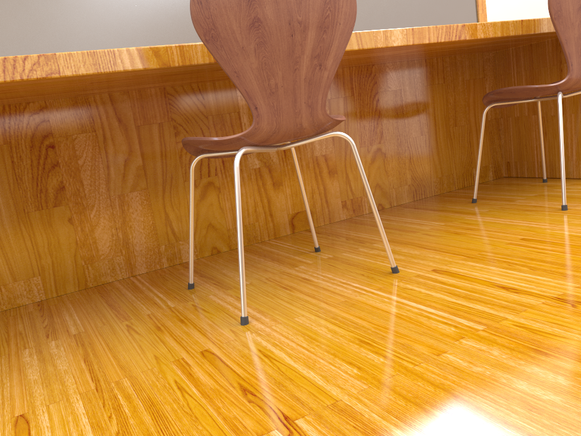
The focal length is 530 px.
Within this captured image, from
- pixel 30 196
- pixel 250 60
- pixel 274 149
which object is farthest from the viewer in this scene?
pixel 30 196

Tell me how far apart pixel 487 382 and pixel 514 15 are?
2.87 meters

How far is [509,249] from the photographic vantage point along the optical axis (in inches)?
52.6

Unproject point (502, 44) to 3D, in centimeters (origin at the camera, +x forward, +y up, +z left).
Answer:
(199, 65, -80)

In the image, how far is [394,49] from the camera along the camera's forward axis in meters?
1.58

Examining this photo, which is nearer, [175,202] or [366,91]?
[175,202]

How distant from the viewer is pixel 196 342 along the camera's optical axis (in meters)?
1.05

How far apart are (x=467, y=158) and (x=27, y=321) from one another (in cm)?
180

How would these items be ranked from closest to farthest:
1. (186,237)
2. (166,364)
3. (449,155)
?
(166,364)
(186,237)
(449,155)

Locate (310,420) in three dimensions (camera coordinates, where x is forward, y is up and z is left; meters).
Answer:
(0.72, -0.27, -0.03)

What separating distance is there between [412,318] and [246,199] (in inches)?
36.6

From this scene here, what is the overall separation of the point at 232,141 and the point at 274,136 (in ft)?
0.31

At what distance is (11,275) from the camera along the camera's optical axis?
1481mm

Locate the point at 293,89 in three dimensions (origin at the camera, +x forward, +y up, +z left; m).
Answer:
(1.14, 0.28, -0.01)

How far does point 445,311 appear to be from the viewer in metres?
1.01

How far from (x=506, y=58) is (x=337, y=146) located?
91 centimetres

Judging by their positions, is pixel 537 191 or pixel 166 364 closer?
pixel 166 364

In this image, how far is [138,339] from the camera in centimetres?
111

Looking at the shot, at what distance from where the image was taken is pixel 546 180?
2.13 m

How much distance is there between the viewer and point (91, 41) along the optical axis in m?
1.57

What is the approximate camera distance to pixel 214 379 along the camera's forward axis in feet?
2.88

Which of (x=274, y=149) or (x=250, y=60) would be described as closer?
(x=250, y=60)

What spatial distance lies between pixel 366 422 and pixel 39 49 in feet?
4.52
